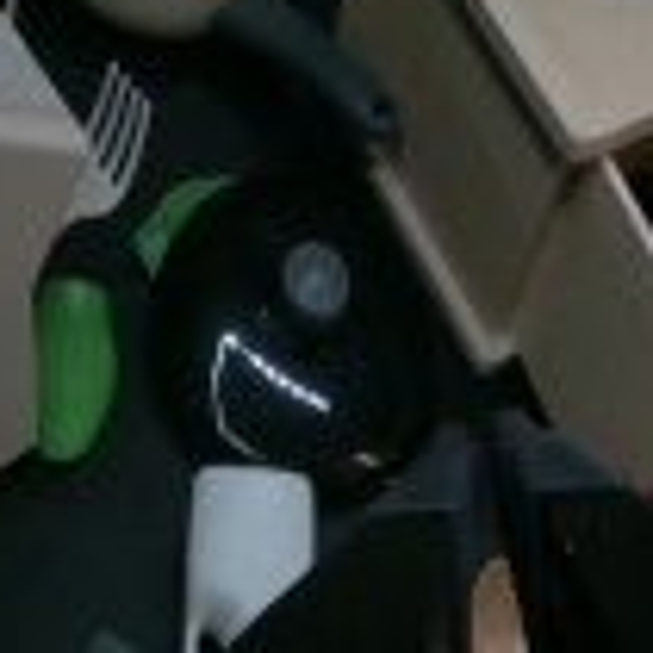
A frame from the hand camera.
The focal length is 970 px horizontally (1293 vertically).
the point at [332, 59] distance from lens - 16.4 inches.
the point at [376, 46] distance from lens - 16.5 inches.
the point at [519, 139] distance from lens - 14.0 inches.
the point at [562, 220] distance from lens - 14.1 inches.
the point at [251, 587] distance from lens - 12.2 inches.
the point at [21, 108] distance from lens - 10.6 inches.
